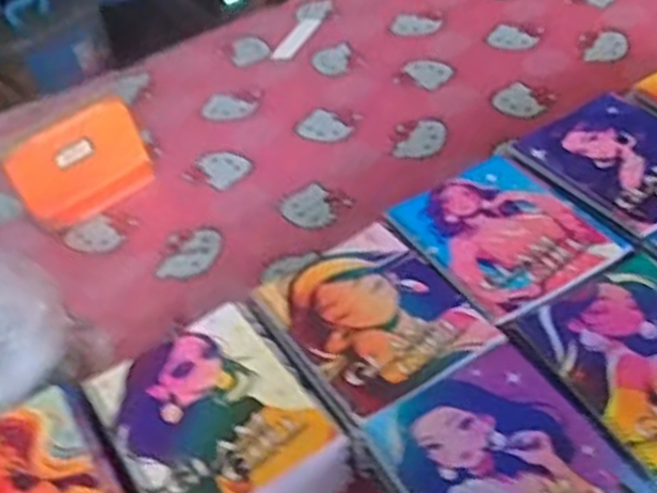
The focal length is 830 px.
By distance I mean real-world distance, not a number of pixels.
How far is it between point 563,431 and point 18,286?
1.771 ft

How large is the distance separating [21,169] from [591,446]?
0.733m

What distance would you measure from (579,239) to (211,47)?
2.491ft

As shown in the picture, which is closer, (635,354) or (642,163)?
(635,354)

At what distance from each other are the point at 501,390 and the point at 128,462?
30.9 centimetres

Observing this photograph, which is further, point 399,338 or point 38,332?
point 38,332

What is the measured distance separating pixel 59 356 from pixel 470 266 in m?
0.396

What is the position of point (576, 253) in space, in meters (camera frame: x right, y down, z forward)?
(0.238, 0.006, 0.778)

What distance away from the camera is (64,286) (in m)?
0.992

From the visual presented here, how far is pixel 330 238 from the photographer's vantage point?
3.186ft

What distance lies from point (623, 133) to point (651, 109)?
6.9 centimetres

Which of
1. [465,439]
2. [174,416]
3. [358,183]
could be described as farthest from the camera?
[358,183]

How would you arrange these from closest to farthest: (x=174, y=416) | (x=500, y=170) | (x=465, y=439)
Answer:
(x=465, y=439), (x=174, y=416), (x=500, y=170)

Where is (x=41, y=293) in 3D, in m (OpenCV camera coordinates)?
(-0.273, 0.047, 0.852)

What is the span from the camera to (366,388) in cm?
70.1

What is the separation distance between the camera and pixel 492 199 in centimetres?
86.1

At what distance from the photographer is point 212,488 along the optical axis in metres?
0.659

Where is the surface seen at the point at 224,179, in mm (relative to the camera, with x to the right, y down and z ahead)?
(-128, -84, 1099)

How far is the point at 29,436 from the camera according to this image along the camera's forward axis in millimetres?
740

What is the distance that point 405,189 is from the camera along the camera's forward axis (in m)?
1.024

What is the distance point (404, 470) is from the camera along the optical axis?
0.634m

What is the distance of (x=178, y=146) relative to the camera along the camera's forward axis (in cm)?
118.0
